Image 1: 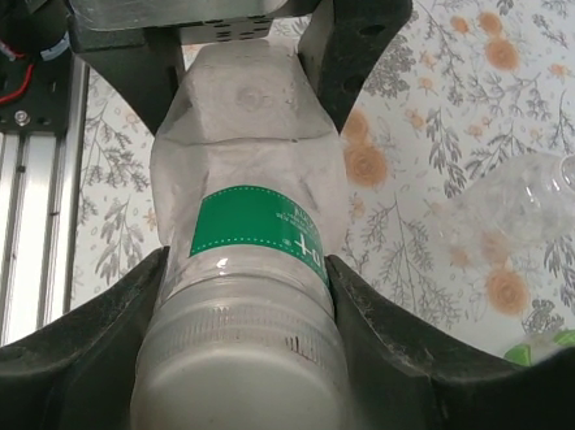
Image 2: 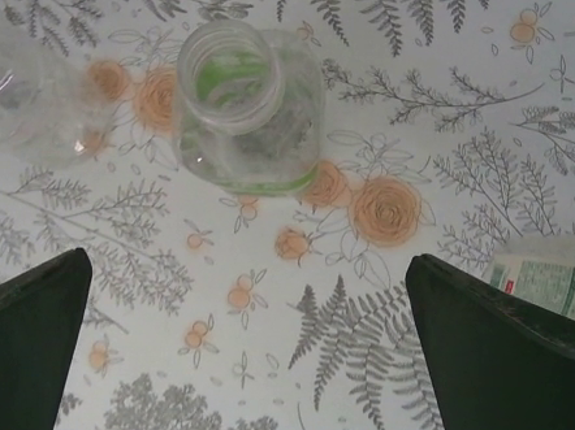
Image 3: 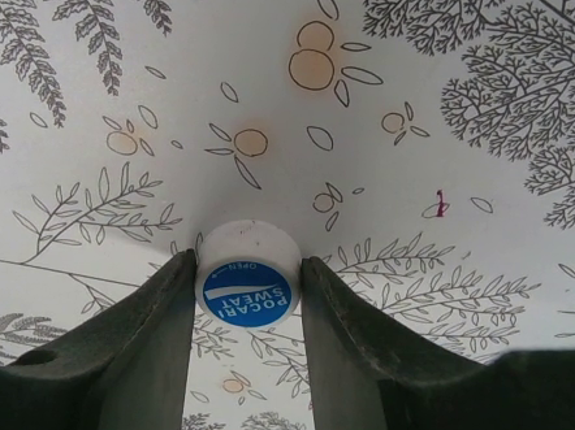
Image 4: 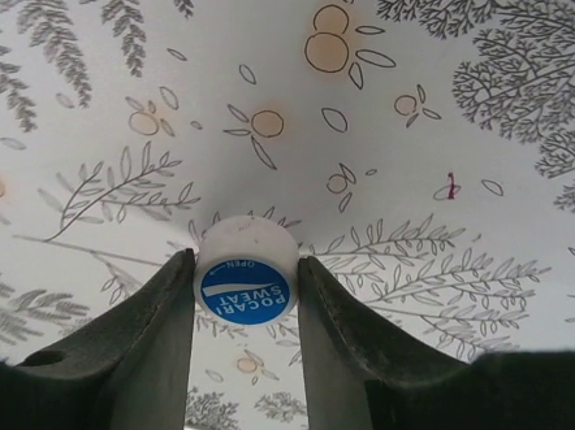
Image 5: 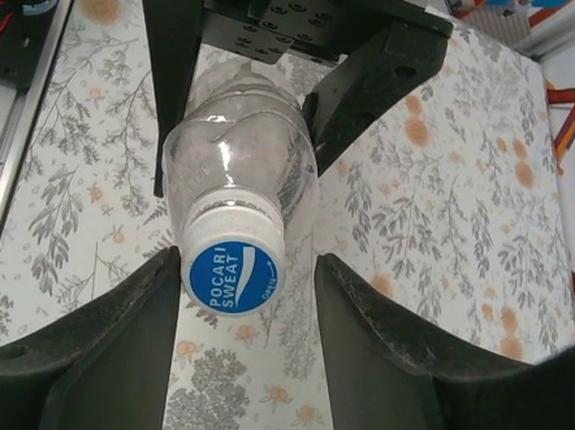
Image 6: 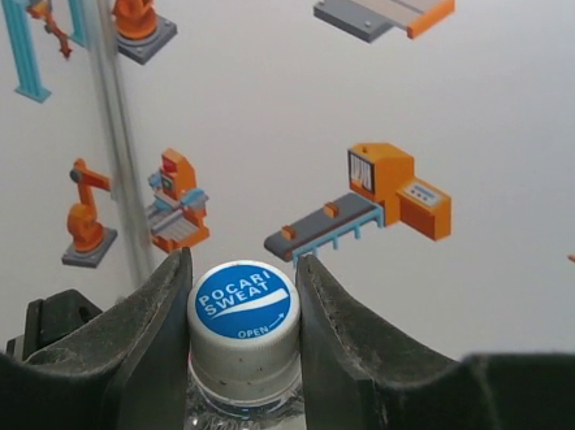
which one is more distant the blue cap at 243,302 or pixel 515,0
pixel 515,0

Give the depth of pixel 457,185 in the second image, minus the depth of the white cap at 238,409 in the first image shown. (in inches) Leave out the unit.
8.2

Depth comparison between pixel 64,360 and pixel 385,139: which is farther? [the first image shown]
pixel 385,139

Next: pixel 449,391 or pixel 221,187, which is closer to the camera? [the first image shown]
pixel 449,391

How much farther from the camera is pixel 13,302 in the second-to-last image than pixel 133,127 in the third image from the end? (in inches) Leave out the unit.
9.4

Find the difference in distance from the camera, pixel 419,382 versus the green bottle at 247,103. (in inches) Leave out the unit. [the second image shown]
5.4

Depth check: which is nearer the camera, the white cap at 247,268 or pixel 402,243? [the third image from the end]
white cap at 247,268

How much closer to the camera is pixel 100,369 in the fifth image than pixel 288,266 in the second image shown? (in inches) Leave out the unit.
9.0

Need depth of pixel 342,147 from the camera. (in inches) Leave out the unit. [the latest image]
28.6

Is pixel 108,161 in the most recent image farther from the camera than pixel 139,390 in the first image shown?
Yes.

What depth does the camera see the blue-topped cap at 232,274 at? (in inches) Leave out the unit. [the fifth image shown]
5.6

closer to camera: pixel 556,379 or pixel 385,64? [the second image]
pixel 556,379

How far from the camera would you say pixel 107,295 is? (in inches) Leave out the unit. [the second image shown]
12.1

